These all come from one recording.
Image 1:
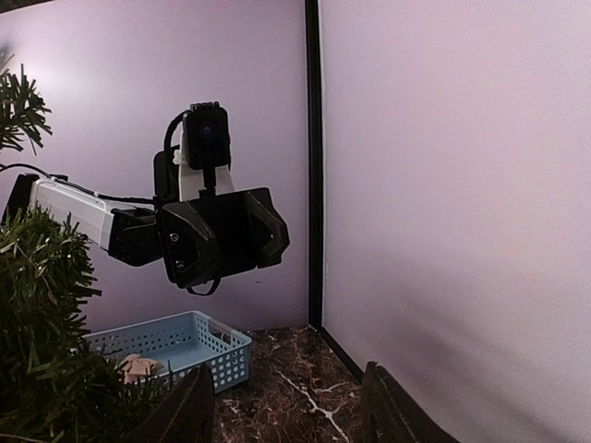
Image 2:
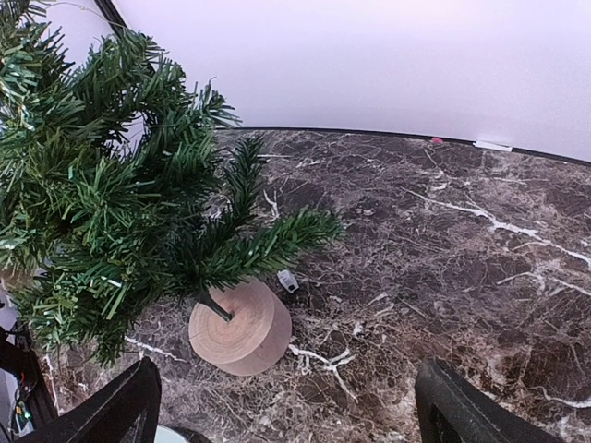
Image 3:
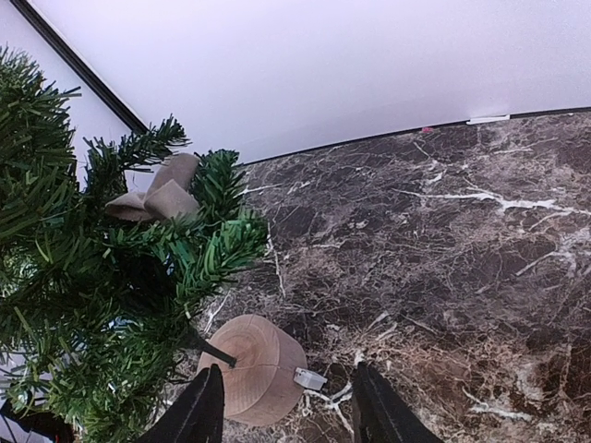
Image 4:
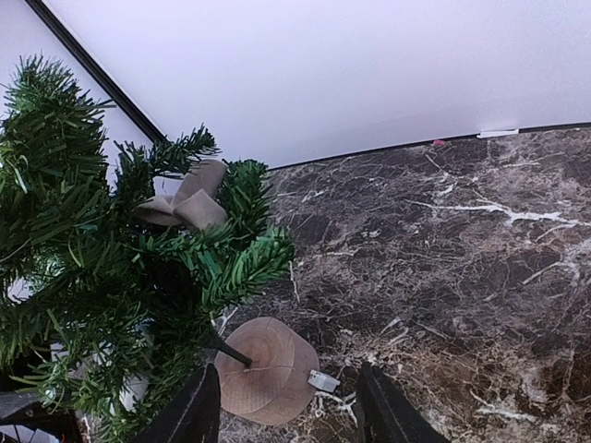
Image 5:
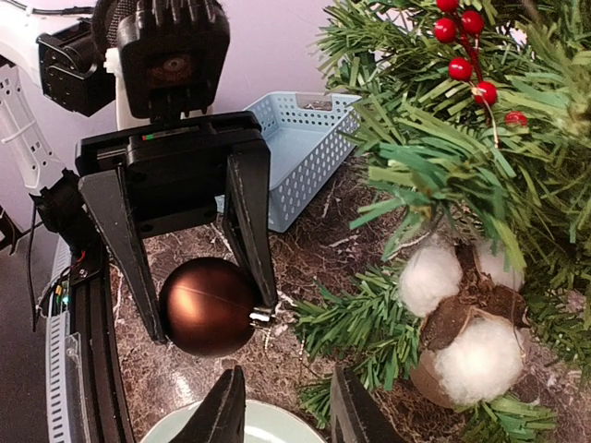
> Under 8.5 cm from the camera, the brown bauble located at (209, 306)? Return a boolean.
false
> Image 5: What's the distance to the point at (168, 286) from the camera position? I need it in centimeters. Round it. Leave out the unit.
13
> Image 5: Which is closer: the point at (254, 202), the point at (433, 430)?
point at (254, 202)
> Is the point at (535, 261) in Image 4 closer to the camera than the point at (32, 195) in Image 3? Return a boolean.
false
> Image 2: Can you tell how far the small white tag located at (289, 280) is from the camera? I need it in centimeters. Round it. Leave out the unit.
37
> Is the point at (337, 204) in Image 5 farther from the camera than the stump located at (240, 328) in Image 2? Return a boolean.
true
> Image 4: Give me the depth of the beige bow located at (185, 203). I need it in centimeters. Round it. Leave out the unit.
20
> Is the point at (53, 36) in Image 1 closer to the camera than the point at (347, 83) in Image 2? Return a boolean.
false
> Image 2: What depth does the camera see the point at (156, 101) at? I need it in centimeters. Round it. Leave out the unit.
18
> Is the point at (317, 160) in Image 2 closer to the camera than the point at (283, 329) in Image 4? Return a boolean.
false
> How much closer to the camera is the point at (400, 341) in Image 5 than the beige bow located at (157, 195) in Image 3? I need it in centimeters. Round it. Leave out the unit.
4
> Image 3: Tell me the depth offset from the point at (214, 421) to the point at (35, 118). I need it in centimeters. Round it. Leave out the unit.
3
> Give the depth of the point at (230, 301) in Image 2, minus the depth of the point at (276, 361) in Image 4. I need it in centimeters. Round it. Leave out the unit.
6
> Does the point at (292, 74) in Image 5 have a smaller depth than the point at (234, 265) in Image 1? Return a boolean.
false
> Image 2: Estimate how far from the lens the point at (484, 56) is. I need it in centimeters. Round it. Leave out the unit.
34
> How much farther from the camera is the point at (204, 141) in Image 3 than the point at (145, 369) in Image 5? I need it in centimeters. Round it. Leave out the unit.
46
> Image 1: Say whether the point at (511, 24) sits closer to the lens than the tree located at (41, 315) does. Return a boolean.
false
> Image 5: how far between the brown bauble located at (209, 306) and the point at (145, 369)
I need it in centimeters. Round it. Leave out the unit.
26
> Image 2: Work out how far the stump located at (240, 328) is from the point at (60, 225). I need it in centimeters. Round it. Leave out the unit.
22
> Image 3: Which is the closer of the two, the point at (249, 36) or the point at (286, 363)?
point at (286, 363)
